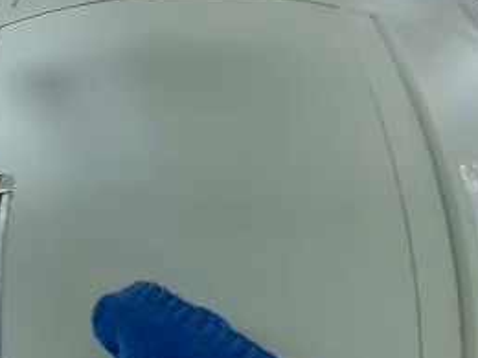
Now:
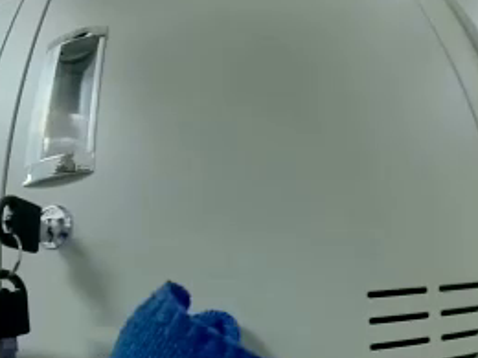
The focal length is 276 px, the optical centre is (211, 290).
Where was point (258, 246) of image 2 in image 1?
out of view
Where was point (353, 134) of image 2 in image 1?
out of view
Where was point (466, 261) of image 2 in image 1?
out of view
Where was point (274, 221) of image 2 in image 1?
out of view
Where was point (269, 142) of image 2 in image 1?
out of view
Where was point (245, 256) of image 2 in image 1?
out of view
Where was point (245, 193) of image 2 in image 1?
out of view
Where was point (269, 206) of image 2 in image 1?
out of view
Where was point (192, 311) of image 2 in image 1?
out of view
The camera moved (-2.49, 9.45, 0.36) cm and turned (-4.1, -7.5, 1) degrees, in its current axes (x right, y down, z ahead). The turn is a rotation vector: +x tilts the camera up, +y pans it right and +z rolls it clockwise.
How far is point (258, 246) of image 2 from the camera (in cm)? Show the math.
In image 1: out of view, so can't triangulate
Depth ≈ 11.1 cm
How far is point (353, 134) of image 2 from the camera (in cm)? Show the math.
In image 1: out of view, so can't triangulate
Depth ≈ 10.9 cm
